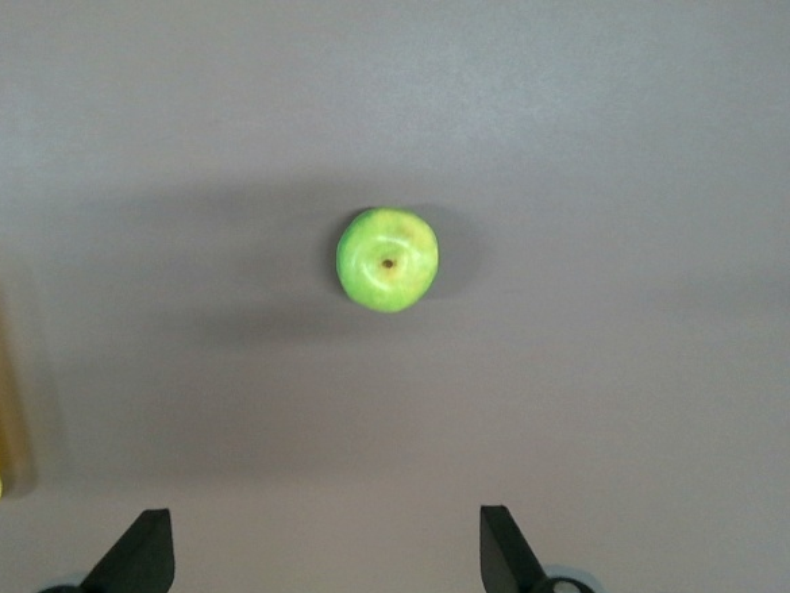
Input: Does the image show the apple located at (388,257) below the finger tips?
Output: no
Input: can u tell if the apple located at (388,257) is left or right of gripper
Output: right
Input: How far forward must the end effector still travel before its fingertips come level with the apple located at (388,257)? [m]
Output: ~0.24 meters
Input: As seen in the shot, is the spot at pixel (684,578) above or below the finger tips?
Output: below
